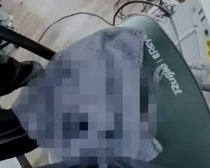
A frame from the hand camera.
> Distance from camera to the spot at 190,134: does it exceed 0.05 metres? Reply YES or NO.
YES
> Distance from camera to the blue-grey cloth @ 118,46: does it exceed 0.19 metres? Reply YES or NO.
NO
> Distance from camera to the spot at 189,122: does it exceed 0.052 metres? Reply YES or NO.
YES
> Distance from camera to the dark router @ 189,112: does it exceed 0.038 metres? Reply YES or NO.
YES
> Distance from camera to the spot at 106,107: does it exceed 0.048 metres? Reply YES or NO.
YES
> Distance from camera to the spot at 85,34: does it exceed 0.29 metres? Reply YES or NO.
YES
